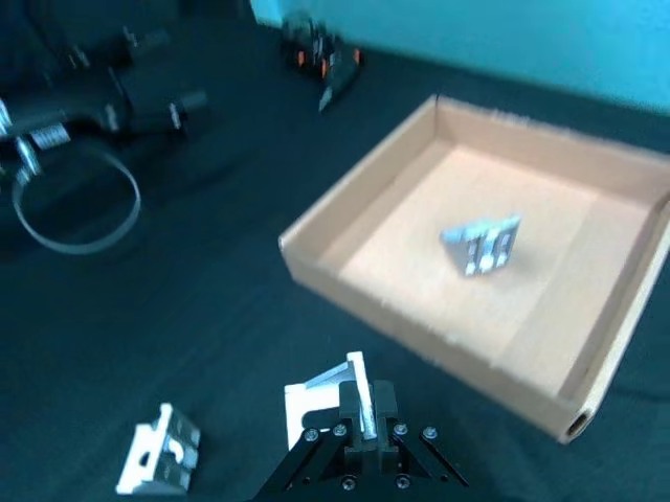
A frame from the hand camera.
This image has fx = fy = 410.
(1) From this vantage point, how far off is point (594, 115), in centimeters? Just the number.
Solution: 38.2
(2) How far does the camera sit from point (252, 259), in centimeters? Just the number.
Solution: 32.6
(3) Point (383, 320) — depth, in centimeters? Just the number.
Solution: 25.5
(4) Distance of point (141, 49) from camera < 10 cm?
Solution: No.
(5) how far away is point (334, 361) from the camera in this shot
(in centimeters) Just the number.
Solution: 26.0
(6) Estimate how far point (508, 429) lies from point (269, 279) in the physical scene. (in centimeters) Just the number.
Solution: 18.4
